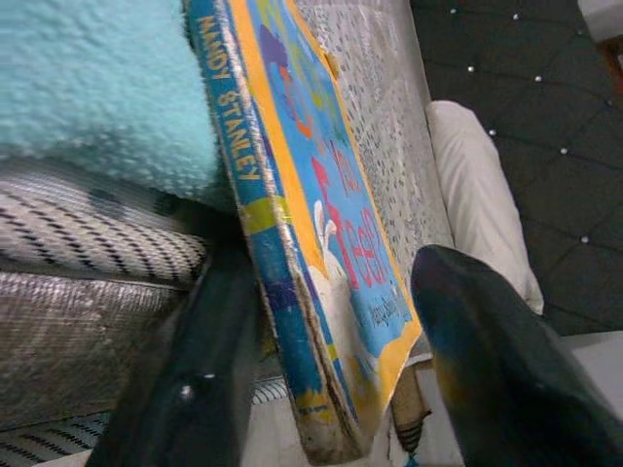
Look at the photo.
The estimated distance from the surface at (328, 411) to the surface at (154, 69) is 0.070 m.
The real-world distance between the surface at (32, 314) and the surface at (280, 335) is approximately 0.041 m.
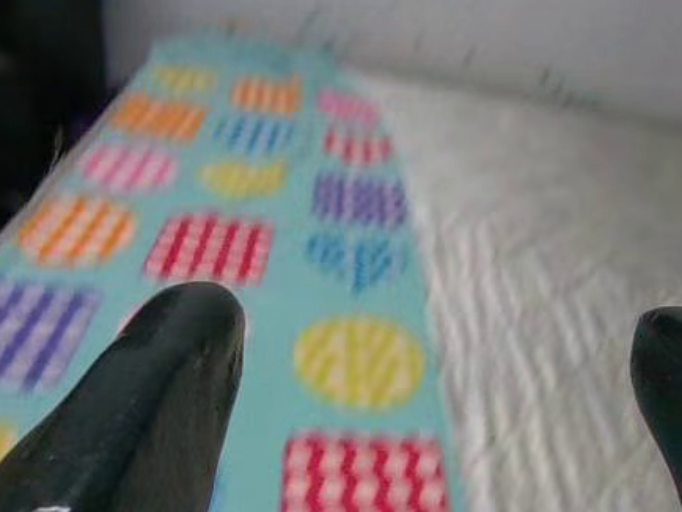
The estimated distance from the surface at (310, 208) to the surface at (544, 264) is 0.319 m.
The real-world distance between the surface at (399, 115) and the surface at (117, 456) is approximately 1.177 m.
